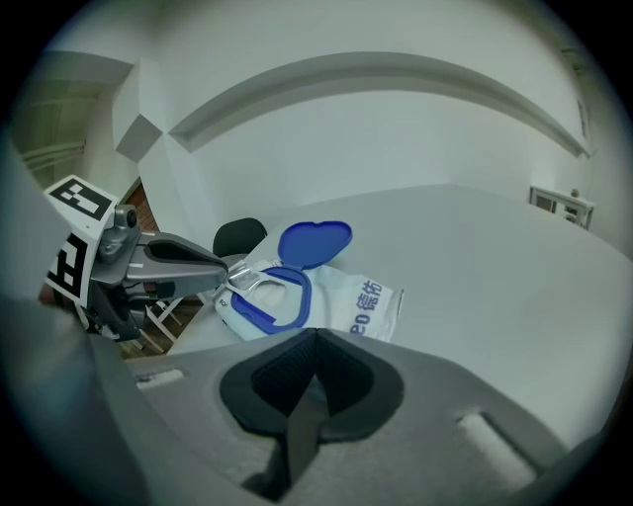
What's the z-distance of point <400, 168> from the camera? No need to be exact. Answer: Its depth is about 69 centimeters.
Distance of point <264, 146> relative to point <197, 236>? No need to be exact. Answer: Around 66 centimeters, point to point.
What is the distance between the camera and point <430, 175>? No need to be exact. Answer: 69 centimeters from the camera.
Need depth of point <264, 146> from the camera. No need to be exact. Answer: 68 centimeters.
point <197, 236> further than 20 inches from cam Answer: Yes
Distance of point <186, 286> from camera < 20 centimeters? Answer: Yes
